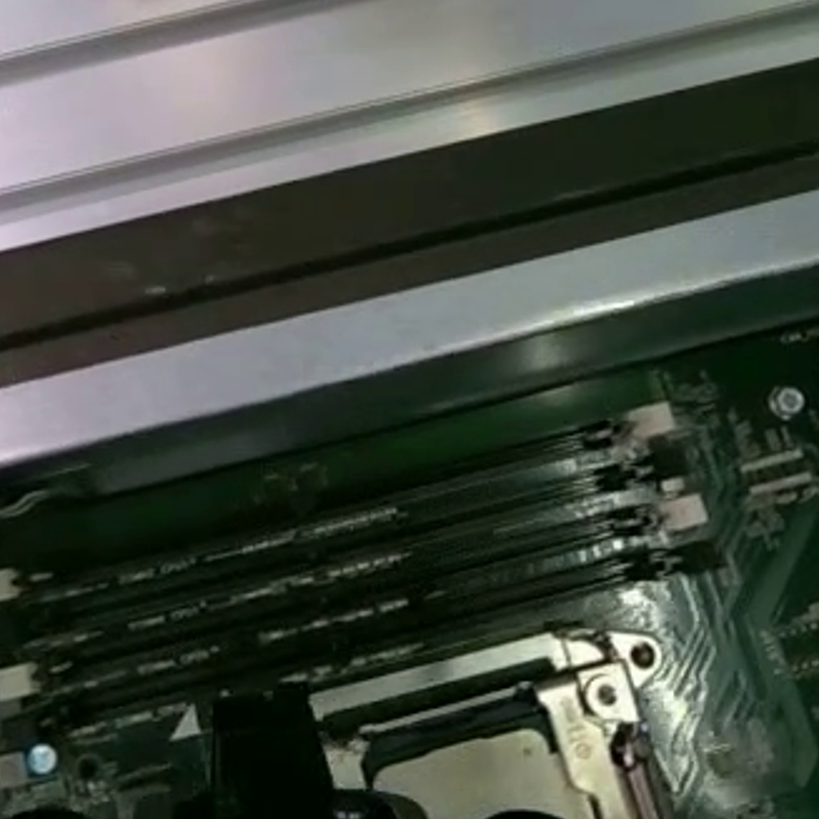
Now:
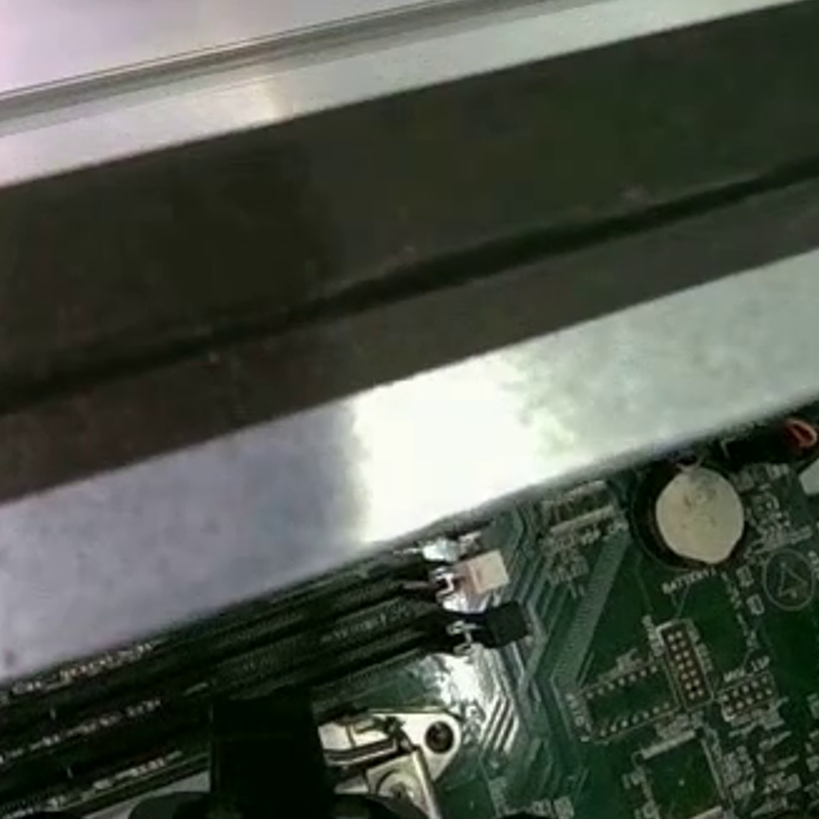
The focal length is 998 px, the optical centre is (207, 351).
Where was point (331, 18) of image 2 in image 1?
[559, 55]
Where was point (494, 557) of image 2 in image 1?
[694, 500]
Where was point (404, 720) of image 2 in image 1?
[612, 636]
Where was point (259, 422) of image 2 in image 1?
[539, 256]
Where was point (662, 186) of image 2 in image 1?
[747, 150]
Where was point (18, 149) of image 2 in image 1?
[295, 166]
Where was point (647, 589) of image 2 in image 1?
out of view
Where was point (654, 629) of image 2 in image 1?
out of view
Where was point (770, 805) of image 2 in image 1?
out of view
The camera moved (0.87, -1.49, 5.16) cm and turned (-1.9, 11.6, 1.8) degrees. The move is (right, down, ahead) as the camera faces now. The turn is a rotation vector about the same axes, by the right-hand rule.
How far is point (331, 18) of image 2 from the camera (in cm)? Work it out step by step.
Match in image 1: (559, 55)
Lens distortion: small
With the camera's turn undone = (559, 55) rotated by (1.9, -11.6, -1.8) degrees = (337, 26)
Parallax in y = 26 - 18 = 8 px, too small to triangulate
Depth ≈ 23.8 cm
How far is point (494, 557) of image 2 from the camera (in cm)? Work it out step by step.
Match in image 1: (694, 500)
Lens distortion: small
With the camera's turn undone = (694, 500) rotated by (1.9, -11.6, -1.8) degrees = (466, 446)
Parallax in y = 446 - 557 = -111 px
Pixels from centre = 446 - 351 = 95 px
Depth = (focal length * move down - pixels from centre * move ahead) / parallax = (998 * (-1.49) - 95 * 5.16) / (-111) = (-1487.02 - 490.2) / (-111) = -1977.22 / (-111) = 17.8 cm
